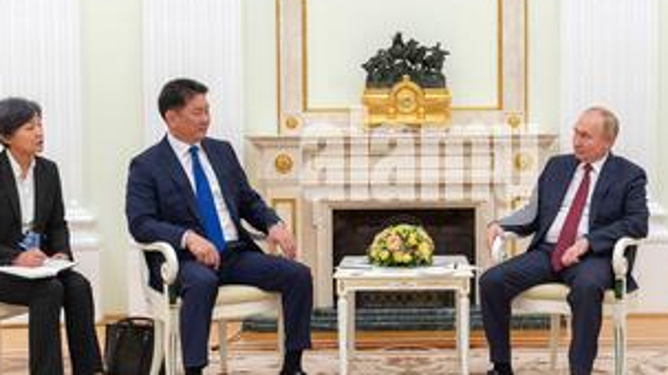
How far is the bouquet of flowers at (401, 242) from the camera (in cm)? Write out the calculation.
Edges: (368, 247), (434, 247)
Physical size: about 30.8 cm
Size in the image = 434 - 368 = 66 px
Focal length: about 1120 px
Depth = focal length * physical size / size in the image = 1120 * 30.8 / 66 = 522.7 cm
